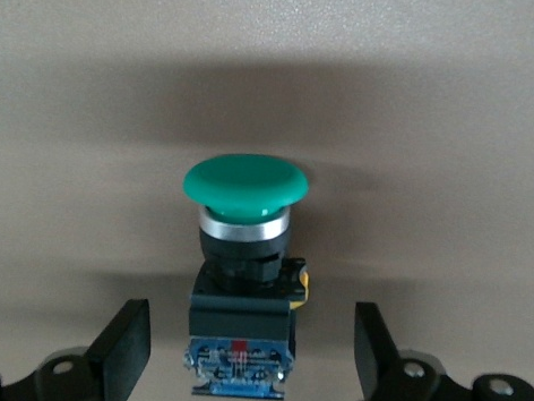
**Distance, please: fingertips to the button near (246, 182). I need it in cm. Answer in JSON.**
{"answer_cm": 6.3}

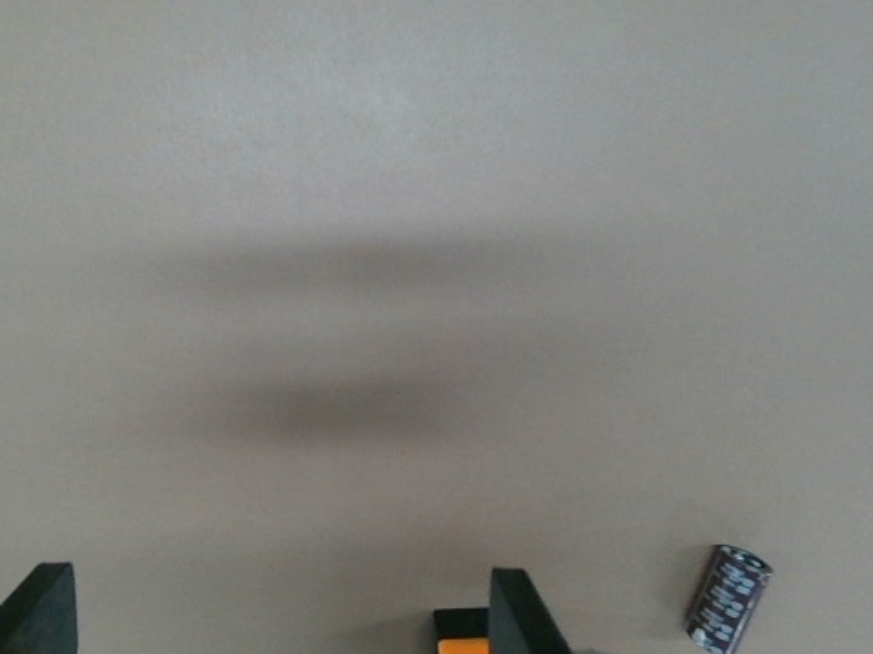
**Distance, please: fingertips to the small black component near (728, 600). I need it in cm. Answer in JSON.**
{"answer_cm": 37.8}

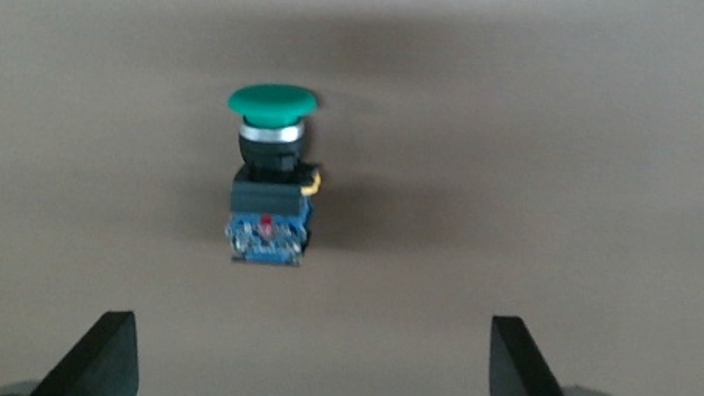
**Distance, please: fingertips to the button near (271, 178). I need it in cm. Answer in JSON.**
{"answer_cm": 11.0}

